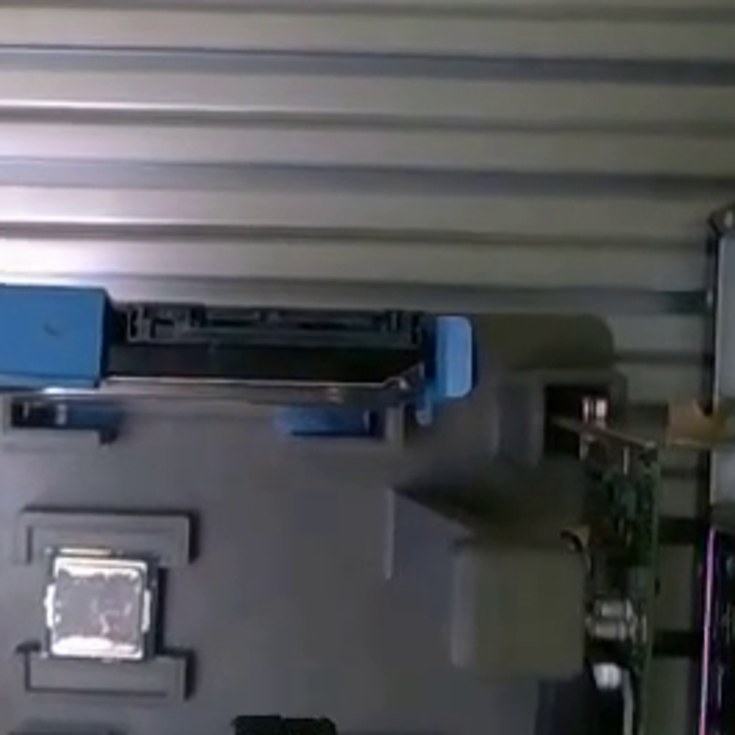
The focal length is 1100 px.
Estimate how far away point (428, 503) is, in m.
0.348
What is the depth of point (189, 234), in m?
0.377
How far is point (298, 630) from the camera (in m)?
0.371
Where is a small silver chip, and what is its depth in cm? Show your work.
Pixel: (98, 594)
Edges: (45, 604), (153, 604)
Apparent size = 153 - 45 = 108 px
True size ~ 3.5 cm
Distance = focal length * true size / apparent size = 1100 * 3.5 / 108 = 35.6 cm
